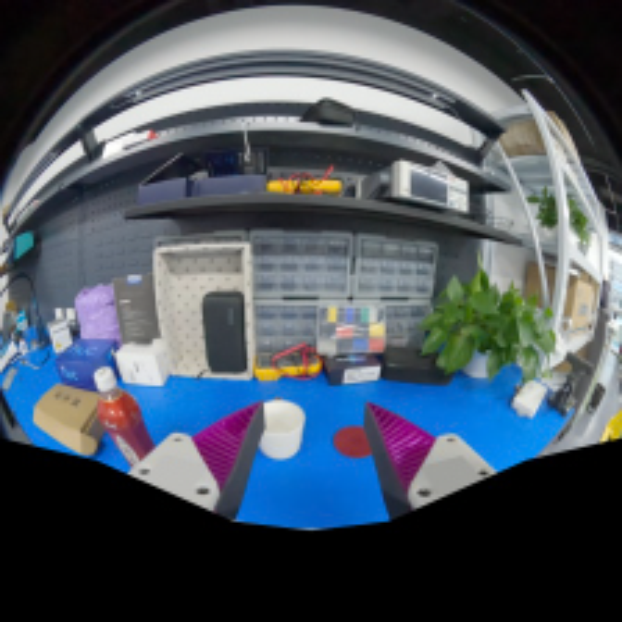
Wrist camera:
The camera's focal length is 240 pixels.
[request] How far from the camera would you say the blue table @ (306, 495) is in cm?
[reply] about 29.4 cm
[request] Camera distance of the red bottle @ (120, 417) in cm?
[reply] about 19.8 cm
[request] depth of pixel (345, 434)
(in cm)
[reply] about 43.4 cm
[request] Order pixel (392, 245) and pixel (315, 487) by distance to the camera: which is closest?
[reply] pixel (315, 487)
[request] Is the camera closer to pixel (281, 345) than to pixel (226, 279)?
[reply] no
